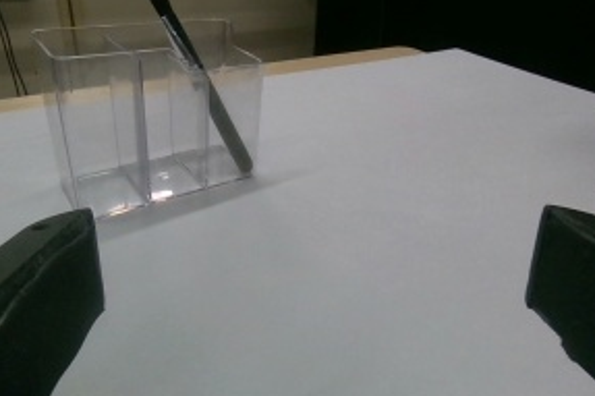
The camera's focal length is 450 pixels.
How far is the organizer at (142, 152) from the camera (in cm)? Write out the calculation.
Physical size ≈ 11.2 cm
Edge pixels: (142, 26), (174, 195)
Size in the image = √((174 − 142)² + (195 − 26)²) = 172 px
Distance = focal length × physical size ÷ size in the image = 450 × 11.2 ÷ 172 = 29.3 cm
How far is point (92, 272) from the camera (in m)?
0.083
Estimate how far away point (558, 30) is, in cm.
102.6
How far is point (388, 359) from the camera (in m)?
0.207
